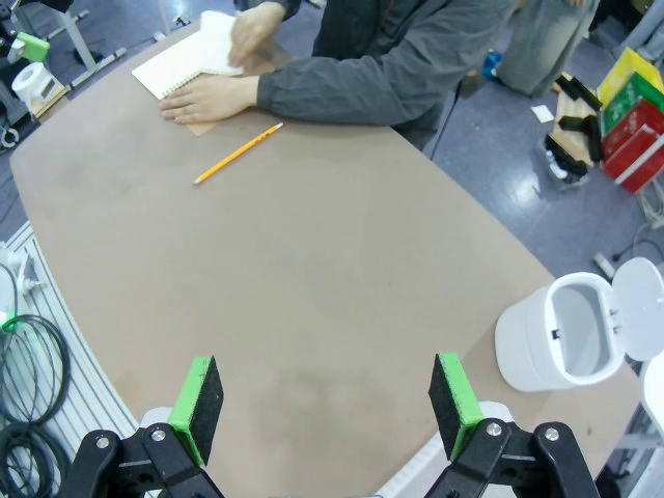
Work out how far pixel x=259, y=288 is from the camera's viewpoint. Measure in centimetres. Roughly is fine. Answer: 51cm
From the camera's point of view, which is nearer: pixel x=334, y=85 or pixel x=163, y=35? Answer: pixel x=334, y=85
What's the z-distance of pixel x=415, y=277 from the camera, in centimetres? Roughly is fine. Answer: 52cm
How far does pixel x=329, y=122 lie from the point of view of this shot, in centimetres? Roughly is fine. Answer: 61cm
